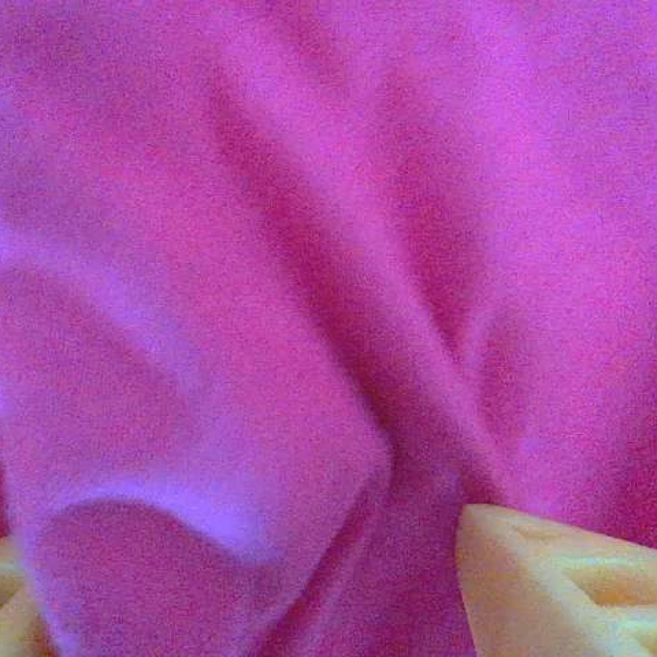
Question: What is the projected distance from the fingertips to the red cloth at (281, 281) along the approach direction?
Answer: about 14 mm

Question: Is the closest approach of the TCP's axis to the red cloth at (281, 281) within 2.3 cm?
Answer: no

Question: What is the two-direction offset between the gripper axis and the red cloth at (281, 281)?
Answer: 2 mm to the left and 41 mm up

